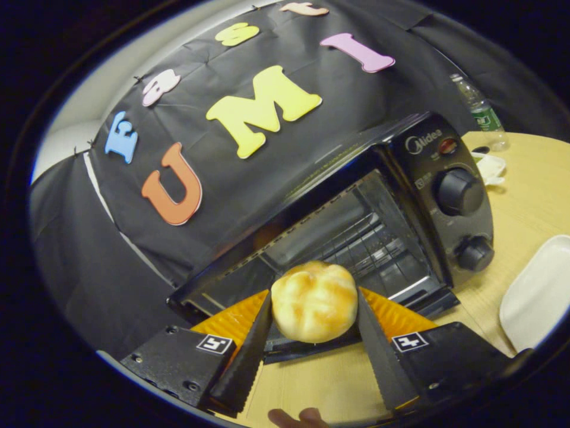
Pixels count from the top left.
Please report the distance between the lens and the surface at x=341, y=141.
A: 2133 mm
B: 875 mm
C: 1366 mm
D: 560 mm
D
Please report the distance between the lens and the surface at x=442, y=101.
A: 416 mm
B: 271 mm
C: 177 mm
A
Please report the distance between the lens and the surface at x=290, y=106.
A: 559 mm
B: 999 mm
A
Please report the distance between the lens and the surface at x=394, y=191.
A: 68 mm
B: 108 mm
B
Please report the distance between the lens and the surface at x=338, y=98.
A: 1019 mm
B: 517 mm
B
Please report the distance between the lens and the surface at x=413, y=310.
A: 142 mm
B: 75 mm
A
